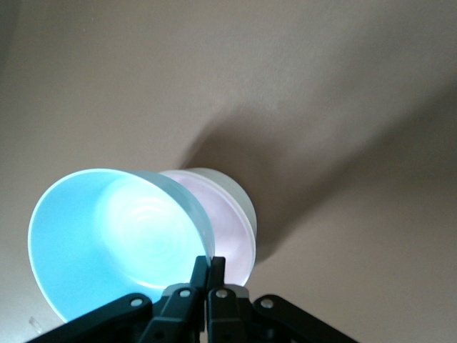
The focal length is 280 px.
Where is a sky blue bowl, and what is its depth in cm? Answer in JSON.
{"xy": [113, 234], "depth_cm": 20.4}
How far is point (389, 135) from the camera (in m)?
0.199
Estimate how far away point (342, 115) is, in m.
0.207
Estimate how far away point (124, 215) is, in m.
0.201
